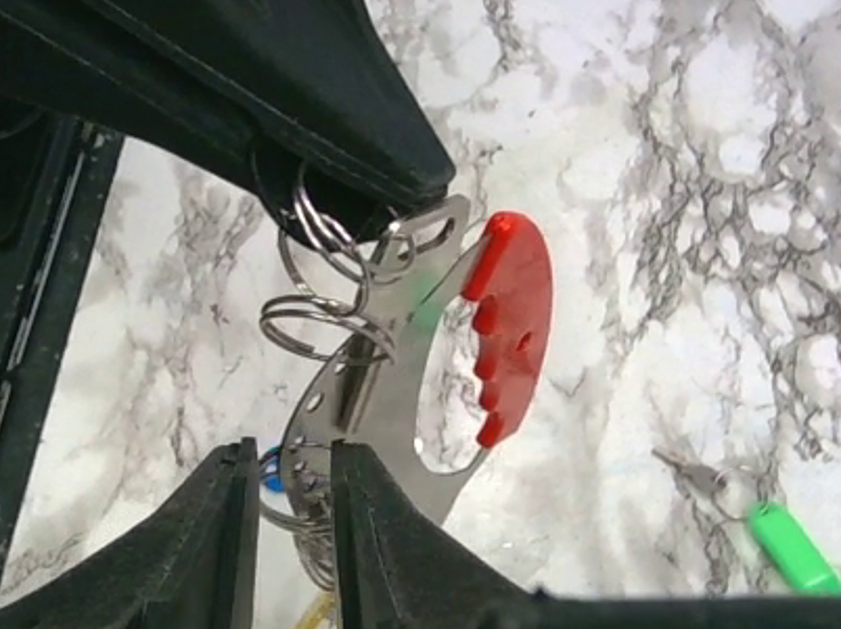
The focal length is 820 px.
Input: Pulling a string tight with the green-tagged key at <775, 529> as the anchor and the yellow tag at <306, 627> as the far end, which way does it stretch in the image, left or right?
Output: left
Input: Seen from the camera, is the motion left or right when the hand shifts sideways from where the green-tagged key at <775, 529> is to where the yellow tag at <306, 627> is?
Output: left
